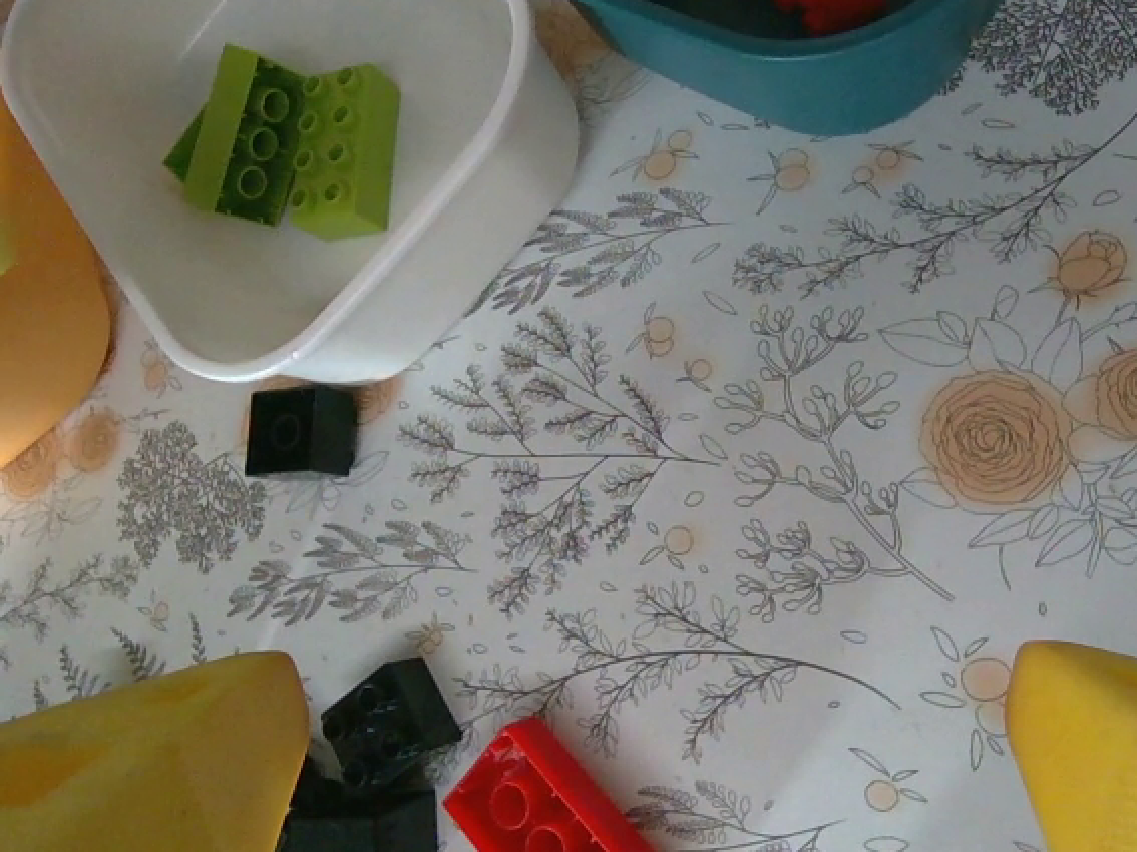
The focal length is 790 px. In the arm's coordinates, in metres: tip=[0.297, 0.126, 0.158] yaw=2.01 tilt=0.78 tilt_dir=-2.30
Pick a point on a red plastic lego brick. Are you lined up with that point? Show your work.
Red plastic lego brick: pixel (528, 802)
Going straight down, the gripper lands at: (836, 636)
Gap right in the picture: about -0.087 m
Gap up in the picture: about -0.044 m
Picture right, in the arm's axes = (cos(yaw), sin(yaw)) = (cos(2.01), sin(2.01)) = (-0.425, 0.905)
Picture up, in the arm's axes = (-sin(yaw), cos(yaw)) = (-0.905, -0.425)
Move = gap right * picture right + gap up * picture up = -0.087 * (-0.425, 0.905) + (-0.044) * (-0.905, -0.425) = (0.077, -0.060) m
New position = tip + move = (0.297, 0.126) + (0.077, -0.060) = (0.374, 0.066) m
Length of the move = sqrt(0.077^2 + (-0.060)^2) = 0.098 m
Lined up (within 0.02 m)? 0.098 >= 0.02, so no
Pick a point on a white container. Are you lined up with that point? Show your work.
White container: pixel (123, 21)
Going straight down, the gripper lands at: (836, 636)
Gap right in the picture: about -0.284 m
Gap up in the picture: about 0.266 m
Picture right, in the arm's axes = (cos(yaw), sin(yaw)) = (cos(2.01), sin(2.01)) = (-0.425, 0.905)
Picture up, in the arm's axes = (-sin(yaw), cos(yaw)) = (-0.905, -0.425)
Move = gap right * picture right + gap up * picture up = -0.284 * (-0.425, 0.905) + 0.266 * (-0.905, -0.425) = (-0.120, -0.370) m
New position = tip + move = (0.297, 0.126) + (-0.120, -0.370) = (0.177, -0.244) m
Length of the move = sqrt((-0.120)^2 + (-0.370)^2) = 0.389 m
Lined up (within 0.02 m)? 0.389 >= 0.02, so no
